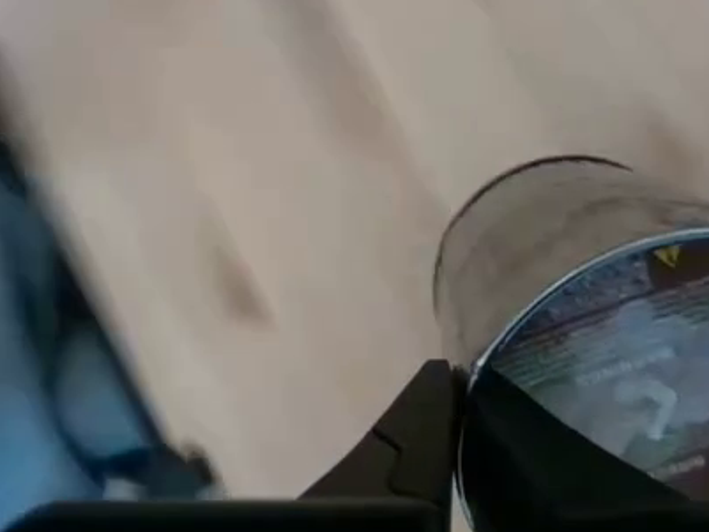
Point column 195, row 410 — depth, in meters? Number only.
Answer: 0.282
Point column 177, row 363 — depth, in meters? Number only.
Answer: 0.283
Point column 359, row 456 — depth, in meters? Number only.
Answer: 0.067
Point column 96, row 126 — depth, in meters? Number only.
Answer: 0.287
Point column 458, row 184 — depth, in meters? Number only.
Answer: 0.201
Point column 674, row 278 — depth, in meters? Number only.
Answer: 0.106
